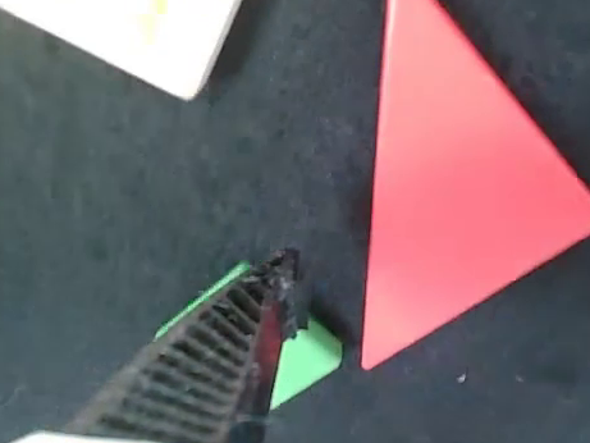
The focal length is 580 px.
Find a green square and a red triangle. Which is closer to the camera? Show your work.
Green square: at (295, 359), depth ~ 14.5 cm
Red triangle: at (454, 174), depth ~ 11.7 cm
Depths: 11.7 < 14.5
Answer: red triangle
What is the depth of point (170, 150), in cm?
13.0
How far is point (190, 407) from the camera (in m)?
0.084
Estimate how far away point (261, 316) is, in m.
0.104
